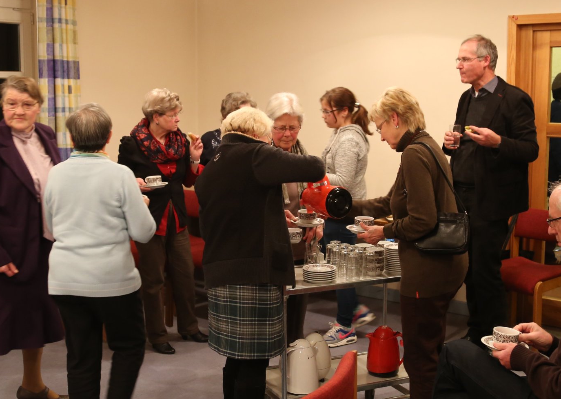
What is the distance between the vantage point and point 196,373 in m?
3.80

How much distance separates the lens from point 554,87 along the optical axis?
4.47m

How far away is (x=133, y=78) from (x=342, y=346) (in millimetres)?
3190

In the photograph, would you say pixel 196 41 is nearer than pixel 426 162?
No

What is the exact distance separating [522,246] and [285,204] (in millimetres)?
2085

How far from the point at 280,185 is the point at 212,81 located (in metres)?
3.99

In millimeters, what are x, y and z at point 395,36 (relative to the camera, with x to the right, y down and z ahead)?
(862, -1217, 5026)

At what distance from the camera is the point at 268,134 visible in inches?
103

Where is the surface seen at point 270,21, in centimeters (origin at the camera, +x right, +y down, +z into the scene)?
(-9, -156, 586)

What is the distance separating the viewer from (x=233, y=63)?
243 inches

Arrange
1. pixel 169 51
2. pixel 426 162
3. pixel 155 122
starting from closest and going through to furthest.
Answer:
pixel 426 162 < pixel 155 122 < pixel 169 51

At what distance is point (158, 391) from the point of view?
141 inches

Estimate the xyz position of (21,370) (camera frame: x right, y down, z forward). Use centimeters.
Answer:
(-149, 98, 385)

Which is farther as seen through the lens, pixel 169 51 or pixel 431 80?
pixel 169 51

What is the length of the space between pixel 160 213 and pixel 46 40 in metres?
2.06

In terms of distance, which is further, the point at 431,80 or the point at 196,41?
the point at 196,41

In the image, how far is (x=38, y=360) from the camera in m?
3.30

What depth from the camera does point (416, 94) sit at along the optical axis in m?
4.96

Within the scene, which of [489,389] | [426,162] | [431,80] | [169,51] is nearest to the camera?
[489,389]

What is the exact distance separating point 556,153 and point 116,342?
3238 millimetres

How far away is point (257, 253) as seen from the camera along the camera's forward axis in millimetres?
2552

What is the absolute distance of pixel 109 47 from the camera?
19.0 feet

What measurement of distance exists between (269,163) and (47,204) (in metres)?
0.89
